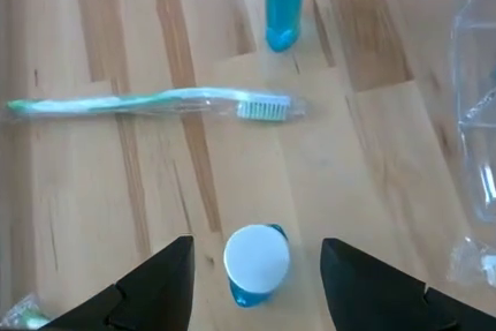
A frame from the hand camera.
distance from camera to the small blue bottle located at column 283, row 38 - 0.234 m
the white cap grip opening - 0.022 m
the white cap distance to camera - 0.125 m
